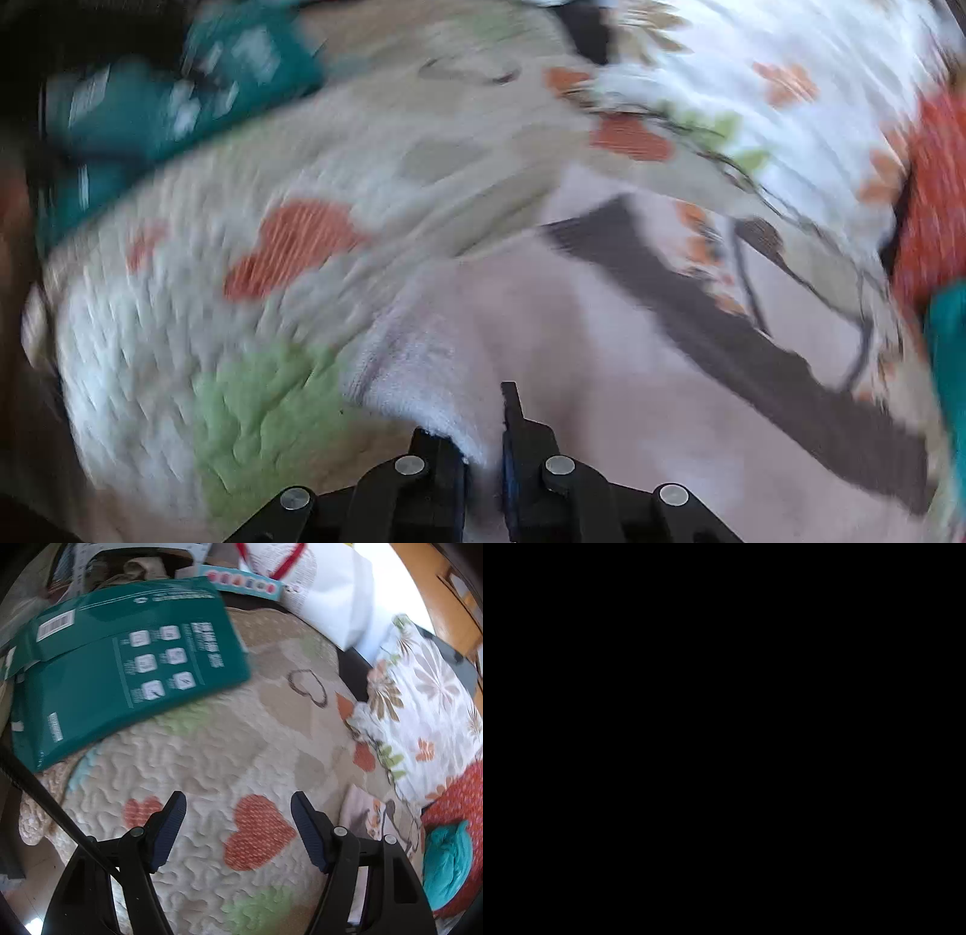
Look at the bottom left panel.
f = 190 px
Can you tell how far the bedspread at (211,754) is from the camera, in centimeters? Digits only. 21.1
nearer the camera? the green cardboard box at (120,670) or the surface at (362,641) green cardboard box at (120,670)
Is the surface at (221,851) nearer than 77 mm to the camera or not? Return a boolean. false
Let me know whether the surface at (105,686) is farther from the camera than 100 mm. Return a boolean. true
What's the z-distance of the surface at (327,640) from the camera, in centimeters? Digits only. 45.5
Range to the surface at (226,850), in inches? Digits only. 6.7
